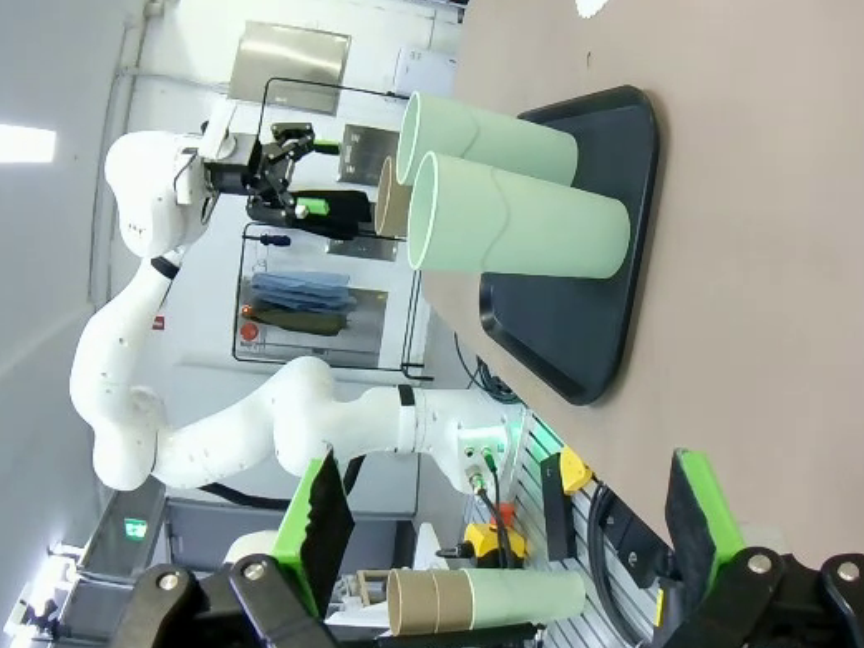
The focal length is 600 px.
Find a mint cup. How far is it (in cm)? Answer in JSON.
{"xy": [441, 126], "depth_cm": 48.9}
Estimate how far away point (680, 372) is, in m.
0.38
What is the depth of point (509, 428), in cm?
96.6
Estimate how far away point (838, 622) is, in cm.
7.9
